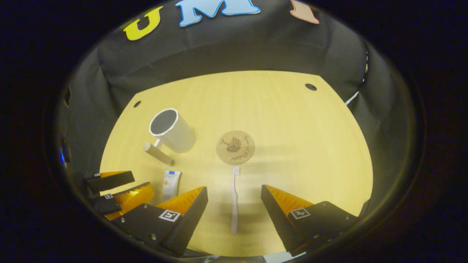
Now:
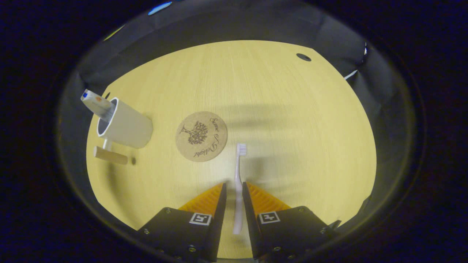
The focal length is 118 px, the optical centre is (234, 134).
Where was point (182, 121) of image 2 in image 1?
[222, 136]
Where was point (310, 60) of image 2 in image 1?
[316, 89]
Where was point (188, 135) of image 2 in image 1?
[226, 145]
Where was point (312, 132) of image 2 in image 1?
[313, 146]
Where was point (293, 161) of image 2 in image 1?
[298, 166]
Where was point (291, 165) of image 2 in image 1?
[297, 169]
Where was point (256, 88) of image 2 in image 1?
[274, 115]
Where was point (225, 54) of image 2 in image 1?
[250, 84]
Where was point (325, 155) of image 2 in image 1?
[323, 163]
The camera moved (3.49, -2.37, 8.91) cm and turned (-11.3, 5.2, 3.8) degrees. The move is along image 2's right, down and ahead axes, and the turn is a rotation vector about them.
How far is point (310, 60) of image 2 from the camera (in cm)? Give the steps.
Match in image 1: (316, 89)
Lens distortion: too large to triangulate
Depth by eye: about 24.7 cm
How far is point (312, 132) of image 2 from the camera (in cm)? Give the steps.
Match in image 1: (313, 146)
Lens distortion: too large to triangulate
Depth by eye: about 18.0 cm
